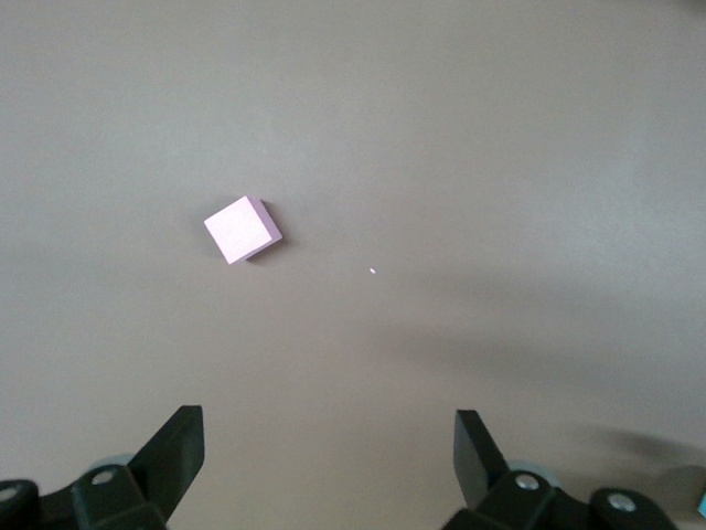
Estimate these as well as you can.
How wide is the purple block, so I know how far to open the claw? It's about 0.071 m across.
